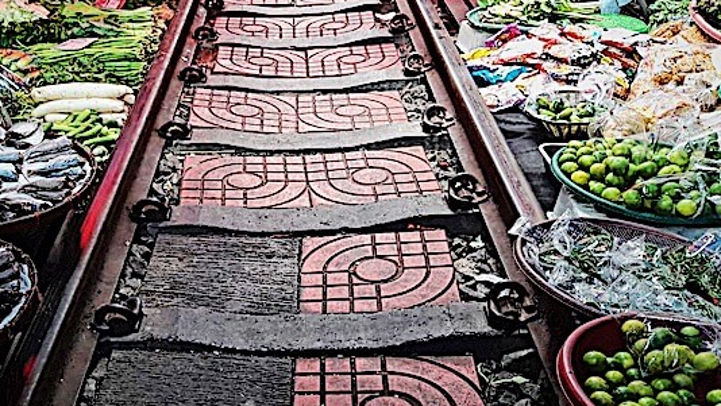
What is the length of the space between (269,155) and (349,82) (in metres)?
1.23

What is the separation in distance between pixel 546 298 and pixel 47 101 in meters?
3.30

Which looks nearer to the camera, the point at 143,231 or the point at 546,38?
the point at 143,231

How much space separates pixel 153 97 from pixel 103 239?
1.60 meters

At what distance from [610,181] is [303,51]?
337 cm

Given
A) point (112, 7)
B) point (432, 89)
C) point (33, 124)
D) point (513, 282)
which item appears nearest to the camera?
point (513, 282)

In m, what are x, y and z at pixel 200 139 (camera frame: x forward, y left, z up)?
(4.92, 0.88, 0.35)

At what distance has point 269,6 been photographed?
25.4 ft

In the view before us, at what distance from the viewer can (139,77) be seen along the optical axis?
226 inches

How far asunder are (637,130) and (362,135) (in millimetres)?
1436

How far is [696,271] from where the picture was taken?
3300 millimetres

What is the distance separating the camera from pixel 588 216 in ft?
12.1

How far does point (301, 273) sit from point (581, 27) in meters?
3.61

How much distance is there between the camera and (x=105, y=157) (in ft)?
15.3

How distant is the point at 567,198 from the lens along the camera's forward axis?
4058 millimetres

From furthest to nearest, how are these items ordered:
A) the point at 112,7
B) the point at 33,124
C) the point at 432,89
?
1. the point at 112,7
2. the point at 432,89
3. the point at 33,124

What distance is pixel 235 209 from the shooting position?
4.21m

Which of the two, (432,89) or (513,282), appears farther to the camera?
(432,89)

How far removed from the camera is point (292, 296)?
3.66 m

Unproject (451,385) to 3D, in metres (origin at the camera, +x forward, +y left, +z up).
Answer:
(3.16, -0.31, -0.62)

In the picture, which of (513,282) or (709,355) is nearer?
(709,355)

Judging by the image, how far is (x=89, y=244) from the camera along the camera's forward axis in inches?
135

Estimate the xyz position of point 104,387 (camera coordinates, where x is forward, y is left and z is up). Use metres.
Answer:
(3.03, 0.86, -0.62)
